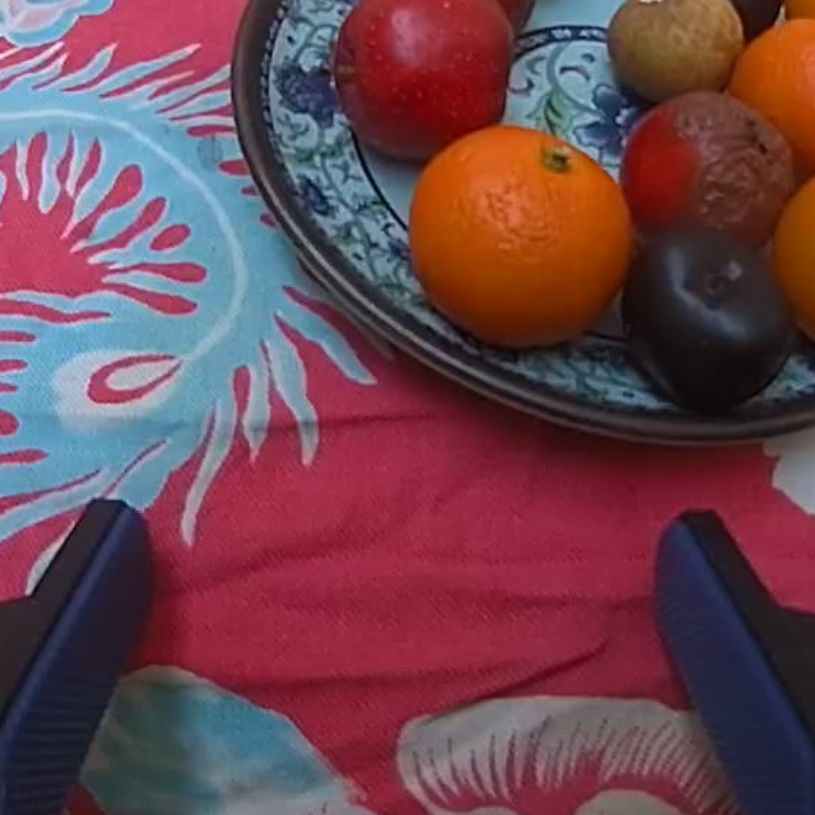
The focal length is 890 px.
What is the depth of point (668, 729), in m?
0.112
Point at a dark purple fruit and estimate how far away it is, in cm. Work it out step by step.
Location: (707, 314)
Opposite edges: (662, 232), (745, 399)
Span in the image = sqrt((745 - 662)^2 + (399 - 232)^2) = 186 px
Real span ≈ 2.7 cm
Distance = focal length * real span / span in the image = 890 * 2.7 / 186 = 12.9 cm
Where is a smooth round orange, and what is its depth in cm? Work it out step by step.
Location: (521, 229)
Opposite edges: (416, 187), (618, 288)
Span in the image = sqrt((618 - 416)^2 + (288 - 187)^2) = 226 px
Real span ≈ 3.3 cm
Distance = focal length * real span / span in the image = 890 * 3.3 / 226 = 13.0 cm
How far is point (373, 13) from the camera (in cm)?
14.1
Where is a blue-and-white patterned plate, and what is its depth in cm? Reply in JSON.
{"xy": [343, 203], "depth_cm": 15.1}
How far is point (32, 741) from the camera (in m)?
0.075
